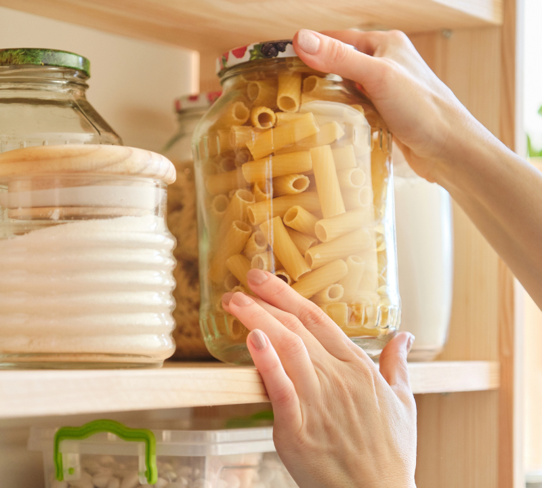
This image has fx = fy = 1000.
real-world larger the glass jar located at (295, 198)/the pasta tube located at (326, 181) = the glass jar
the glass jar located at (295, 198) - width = 124 mm
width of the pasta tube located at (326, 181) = 13 mm
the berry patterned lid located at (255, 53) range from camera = 644 mm
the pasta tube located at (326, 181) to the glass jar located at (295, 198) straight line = 22 mm
